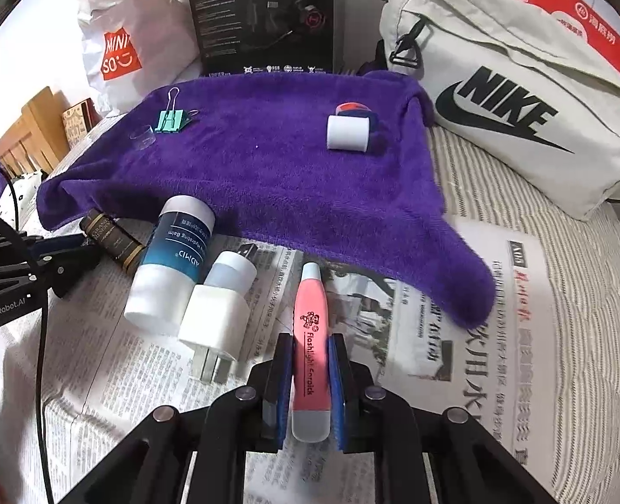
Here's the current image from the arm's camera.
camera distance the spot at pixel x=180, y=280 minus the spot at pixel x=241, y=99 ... -15.5 cm
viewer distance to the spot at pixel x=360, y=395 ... 7.4 cm
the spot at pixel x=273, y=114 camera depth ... 25.1 cm
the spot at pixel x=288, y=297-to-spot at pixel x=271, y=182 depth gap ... 4.5 cm
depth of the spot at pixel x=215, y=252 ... 15.8 cm
